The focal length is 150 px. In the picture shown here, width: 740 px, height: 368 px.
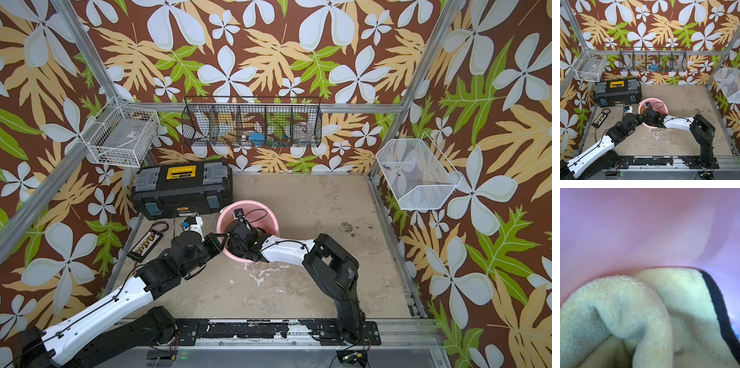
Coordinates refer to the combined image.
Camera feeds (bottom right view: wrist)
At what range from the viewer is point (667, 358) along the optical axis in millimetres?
69

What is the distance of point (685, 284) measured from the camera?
0.108 meters

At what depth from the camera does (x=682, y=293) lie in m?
0.107

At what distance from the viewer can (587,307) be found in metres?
0.085

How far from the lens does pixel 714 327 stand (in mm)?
102

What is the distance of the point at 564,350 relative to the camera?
0.078 m
